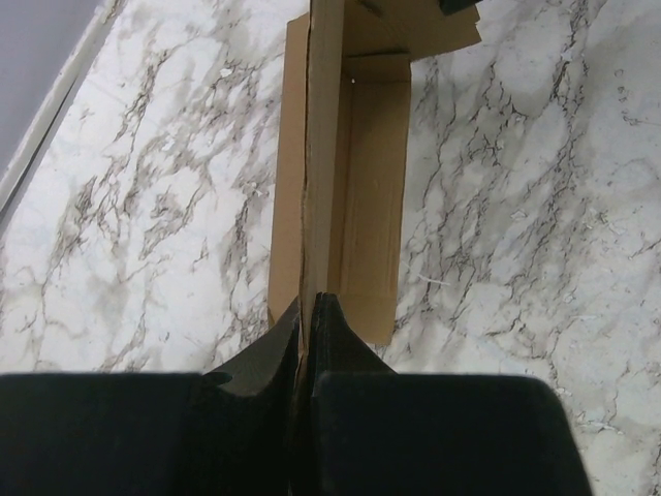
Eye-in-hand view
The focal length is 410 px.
Input: Checking: how far is point (524,359) from my camera right now?
Output: 11.6 inches
Input: Which one is farther, camera-wise: point (610,231) or point (55,200)?
Output: point (55,200)
Input: So how far away from us is point (27,460) in this picture?
Output: 1.2 inches
Input: What's the range from the camera to point (121,301)?
Output: 15.3 inches
Input: Is point (119,337) at less than 10 inches from the camera? Yes or no?
Output: no
Input: the depth at point (111,169)?
Output: 15.7 inches
